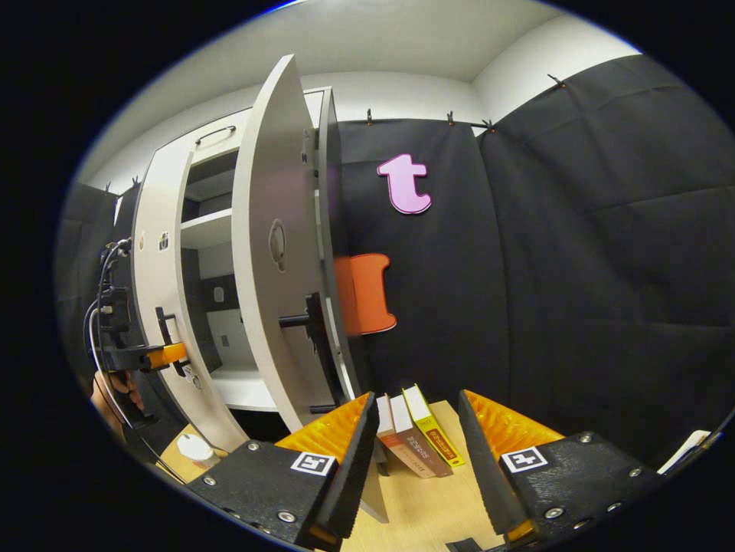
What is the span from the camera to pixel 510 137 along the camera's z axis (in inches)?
11.97

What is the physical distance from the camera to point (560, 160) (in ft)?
0.694

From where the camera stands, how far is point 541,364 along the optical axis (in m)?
0.268

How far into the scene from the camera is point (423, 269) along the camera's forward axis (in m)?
0.341

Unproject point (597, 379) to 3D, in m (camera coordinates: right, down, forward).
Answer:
(0.274, 0.147, 0.173)

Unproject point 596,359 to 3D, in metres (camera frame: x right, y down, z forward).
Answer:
(0.269, 0.117, 0.181)

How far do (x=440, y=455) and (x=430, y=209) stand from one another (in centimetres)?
35.4

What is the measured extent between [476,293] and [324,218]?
0.273 m

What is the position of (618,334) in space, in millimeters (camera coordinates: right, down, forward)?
(272, 74, 155)

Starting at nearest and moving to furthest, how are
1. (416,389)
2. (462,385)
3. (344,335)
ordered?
(344,335) → (416,389) → (462,385)

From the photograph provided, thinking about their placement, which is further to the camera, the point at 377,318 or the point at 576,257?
the point at 377,318

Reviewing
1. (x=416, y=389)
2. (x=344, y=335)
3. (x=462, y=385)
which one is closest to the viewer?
(x=344, y=335)

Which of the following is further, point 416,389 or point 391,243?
point 391,243

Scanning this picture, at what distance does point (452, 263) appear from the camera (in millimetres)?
341

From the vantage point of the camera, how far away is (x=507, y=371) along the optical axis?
12.85 inches

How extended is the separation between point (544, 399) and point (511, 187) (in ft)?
1.260

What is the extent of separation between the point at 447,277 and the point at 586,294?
197mm

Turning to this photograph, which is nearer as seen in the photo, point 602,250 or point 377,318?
point 602,250

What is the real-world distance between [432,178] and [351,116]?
0.251 metres

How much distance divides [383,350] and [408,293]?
102mm

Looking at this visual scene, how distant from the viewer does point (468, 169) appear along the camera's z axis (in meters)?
0.353

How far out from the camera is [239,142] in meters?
0.151

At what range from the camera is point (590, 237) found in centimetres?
19.0
